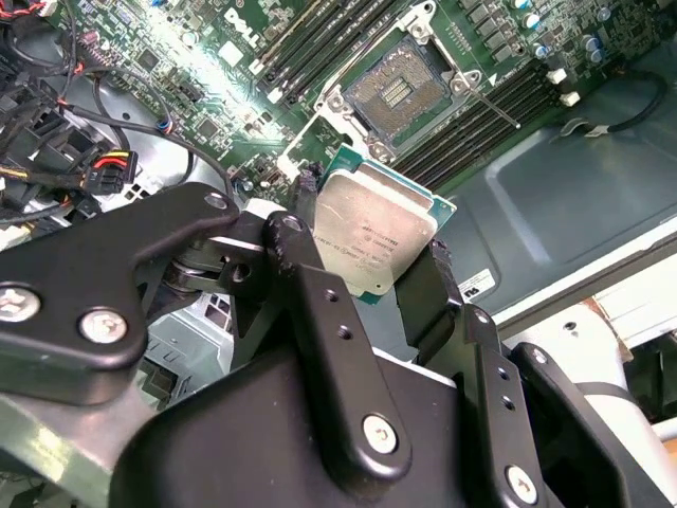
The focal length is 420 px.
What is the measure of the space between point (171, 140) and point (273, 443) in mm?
294

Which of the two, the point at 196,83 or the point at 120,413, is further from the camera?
the point at 196,83

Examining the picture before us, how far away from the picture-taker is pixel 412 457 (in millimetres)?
64

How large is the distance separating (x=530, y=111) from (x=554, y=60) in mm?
40

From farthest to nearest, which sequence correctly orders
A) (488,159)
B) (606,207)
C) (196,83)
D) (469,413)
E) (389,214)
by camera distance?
(488,159) → (196,83) → (606,207) → (389,214) → (469,413)

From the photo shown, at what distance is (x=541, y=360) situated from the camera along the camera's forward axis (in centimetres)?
11.1

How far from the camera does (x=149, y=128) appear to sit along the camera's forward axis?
30.1 cm

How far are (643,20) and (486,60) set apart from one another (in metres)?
0.10

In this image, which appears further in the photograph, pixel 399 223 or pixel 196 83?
pixel 196 83

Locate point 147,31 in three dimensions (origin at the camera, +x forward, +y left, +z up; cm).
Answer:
(27.5, 12.6, 14.6)

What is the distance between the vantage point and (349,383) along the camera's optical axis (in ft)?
0.23

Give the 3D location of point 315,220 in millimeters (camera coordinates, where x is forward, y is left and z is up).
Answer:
(144, 7, 11)

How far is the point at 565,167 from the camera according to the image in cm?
27.1

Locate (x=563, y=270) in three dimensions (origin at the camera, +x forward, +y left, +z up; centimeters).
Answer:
(21.7, -11.8, -1.0)

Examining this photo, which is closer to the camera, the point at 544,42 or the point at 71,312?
the point at 71,312

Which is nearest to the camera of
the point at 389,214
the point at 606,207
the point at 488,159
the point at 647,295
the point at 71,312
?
the point at 71,312

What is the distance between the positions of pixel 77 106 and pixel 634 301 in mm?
544

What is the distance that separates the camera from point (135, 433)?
0.06m

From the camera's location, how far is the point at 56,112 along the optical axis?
26.1cm

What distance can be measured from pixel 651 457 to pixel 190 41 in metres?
0.45

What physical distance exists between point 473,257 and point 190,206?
21.3 centimetres

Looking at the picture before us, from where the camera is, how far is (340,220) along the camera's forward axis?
144 mm

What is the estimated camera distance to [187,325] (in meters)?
0.32
